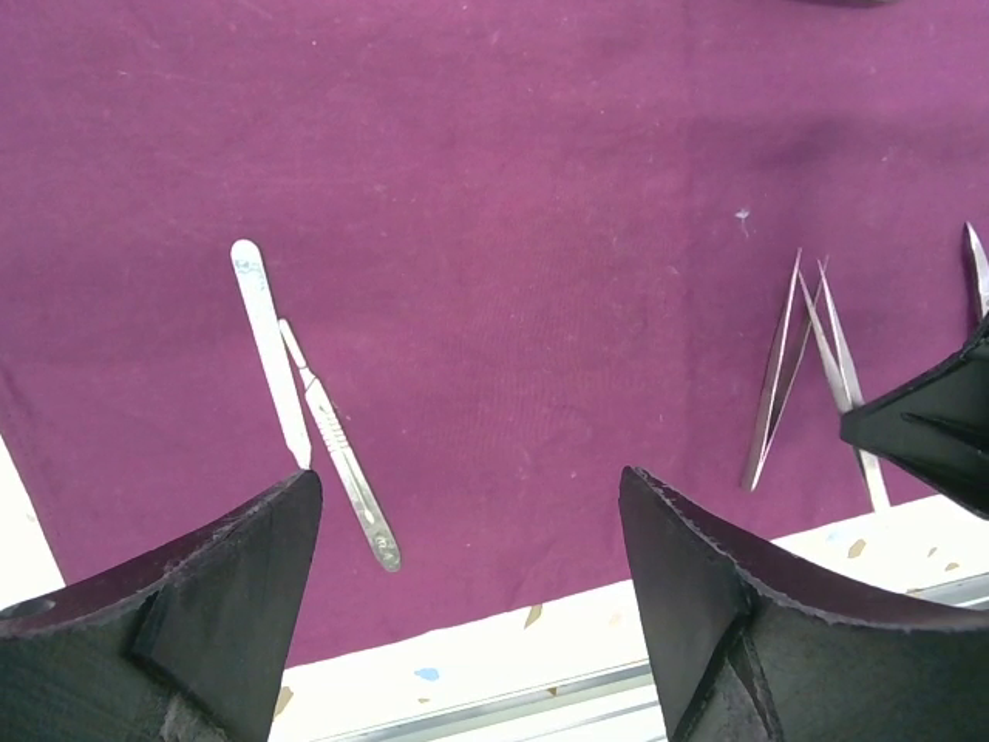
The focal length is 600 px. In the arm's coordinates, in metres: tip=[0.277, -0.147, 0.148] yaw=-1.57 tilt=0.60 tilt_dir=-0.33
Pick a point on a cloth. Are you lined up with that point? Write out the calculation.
Cloth: pixel (530, 215)
Where the gripper would land if lowered vertically: (418, 351)
Offset right in the picture ~ 0.050 m
Offset up in the picture ~ 0.060 m
Picture right, in the arm's axes = (cos(yaw), sin(yaw)) = (cos(-1.57), sin(-1.57)) = (0.001, -1.000)
Picture up, in the arm's axes = (-sin(yaw), cos(yaw)) = (1.000, 0.001)
Move = offset right * picture right + offset up * picture up = 0.050 * (0.001, -1.000) + 0.060 * (1.000, 0.001) = (0.060, -0.050) m
Target = tip + move = (0.277, -0.147) + (0.060, -0.050) = (0.337, -0.197) m
Length of the move = sqrt(0.060**2 + (-0.050)**2) = 0.078 m
Lined up (within 0.02 m)? 0.078 >= 0.02, so no
